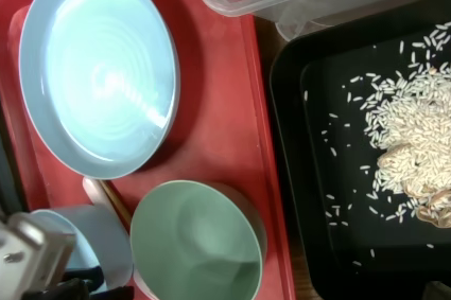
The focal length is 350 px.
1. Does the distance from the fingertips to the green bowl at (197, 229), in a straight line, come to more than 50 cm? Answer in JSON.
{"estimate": false}
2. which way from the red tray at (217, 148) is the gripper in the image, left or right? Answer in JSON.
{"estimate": "right"}
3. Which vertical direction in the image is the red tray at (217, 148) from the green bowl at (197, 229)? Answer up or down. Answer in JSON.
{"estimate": "up"}
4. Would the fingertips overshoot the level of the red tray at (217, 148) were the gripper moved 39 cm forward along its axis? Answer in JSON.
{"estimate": true}
